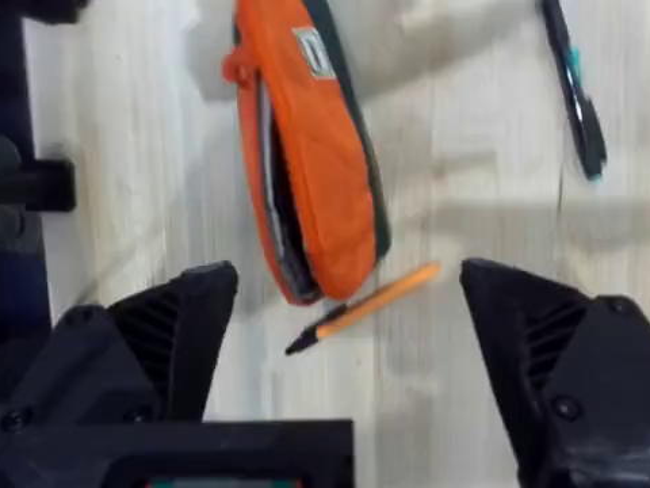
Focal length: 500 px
Query: Which is closest to the camera between the point at 333,117 and the point at 174,75?
Result: The point at 333,117 is closest.
Query: From this vantage point, how far off is the point at 119,209?
Result: 17.6 inches.
Query: Could you check if the point at 431,92 is closer to the camera than 40 inches?
Result: Yes.
Query: the depth at the point at 81,168?
Result: Maybe 17.8 inches.
Query: Say how much deeper the point at 363,315 sits than the point at 526,68.
Result: 2.1 inches more distance.
Query: how far between the point at 174,75 and the point at 81,168
Result: ~4.9 inches
